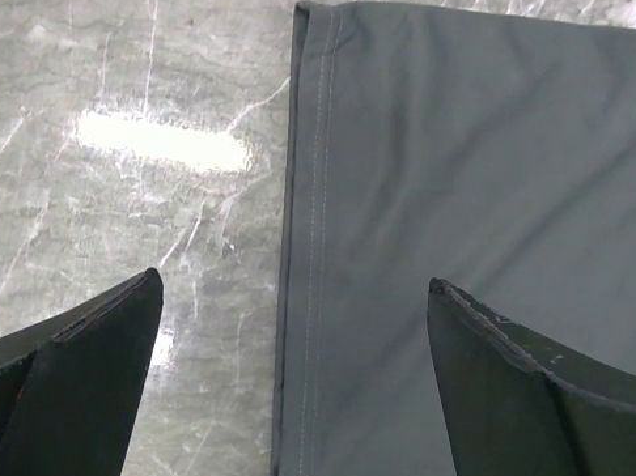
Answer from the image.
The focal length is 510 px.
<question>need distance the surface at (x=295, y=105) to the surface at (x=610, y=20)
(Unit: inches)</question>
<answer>8.2 inches.</answer>
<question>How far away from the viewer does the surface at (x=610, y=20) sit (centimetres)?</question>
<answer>31.4 centimetres.</answer>
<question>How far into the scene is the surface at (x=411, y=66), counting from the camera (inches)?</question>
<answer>11.5 inches.</answer>
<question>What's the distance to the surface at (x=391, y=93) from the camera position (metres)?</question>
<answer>0.291 metres.</answer>
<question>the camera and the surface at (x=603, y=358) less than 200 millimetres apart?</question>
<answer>No.</answer>
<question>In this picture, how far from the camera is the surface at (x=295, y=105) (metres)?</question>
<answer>0.282 metres.</answer>
